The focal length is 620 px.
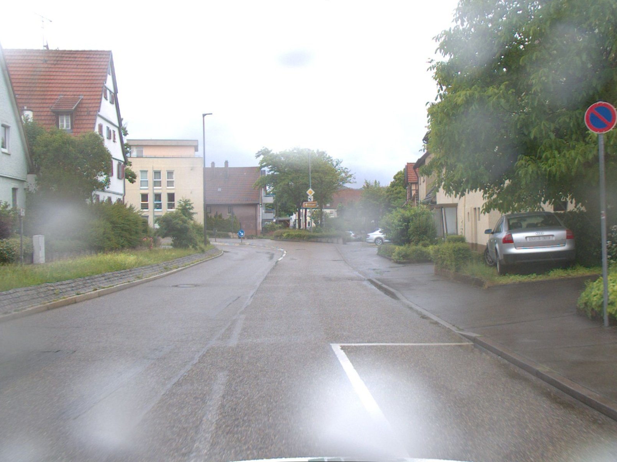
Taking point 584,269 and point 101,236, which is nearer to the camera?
point 584,269

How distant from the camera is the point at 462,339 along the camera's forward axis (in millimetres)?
8843

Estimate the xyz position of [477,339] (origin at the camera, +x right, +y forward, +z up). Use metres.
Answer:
(2.32, 8.52, -1.42)

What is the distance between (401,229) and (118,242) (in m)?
14.7

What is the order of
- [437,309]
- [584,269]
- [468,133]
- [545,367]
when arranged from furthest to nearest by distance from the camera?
[468,133] → [584,269] → [437,309] → [545,367]

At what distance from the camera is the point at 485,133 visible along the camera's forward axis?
1487cm

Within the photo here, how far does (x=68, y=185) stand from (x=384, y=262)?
14.3 m

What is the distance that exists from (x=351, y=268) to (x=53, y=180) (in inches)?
544

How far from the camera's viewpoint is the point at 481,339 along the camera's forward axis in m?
8.41

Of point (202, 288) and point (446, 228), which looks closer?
point (202, 288)

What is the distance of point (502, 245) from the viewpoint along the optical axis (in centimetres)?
1435

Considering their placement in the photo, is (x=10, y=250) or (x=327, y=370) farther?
(x=10, y=250)

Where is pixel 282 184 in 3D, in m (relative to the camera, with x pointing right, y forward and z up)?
(-2.69, 64.29, 4.59)

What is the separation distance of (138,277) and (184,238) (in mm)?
15031

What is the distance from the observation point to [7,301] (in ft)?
35.3

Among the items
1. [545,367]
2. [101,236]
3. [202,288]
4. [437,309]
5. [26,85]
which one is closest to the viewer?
[545,367]

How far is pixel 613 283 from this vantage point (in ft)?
29.2

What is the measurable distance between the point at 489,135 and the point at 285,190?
53.7 m

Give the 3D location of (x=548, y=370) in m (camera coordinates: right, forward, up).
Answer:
(2.50, 6.45, -1.39)

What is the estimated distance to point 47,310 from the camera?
11.5 meters

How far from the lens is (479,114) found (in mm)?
16297

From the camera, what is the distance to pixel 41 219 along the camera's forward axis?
92.1ft

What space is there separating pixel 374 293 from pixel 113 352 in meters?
8.39
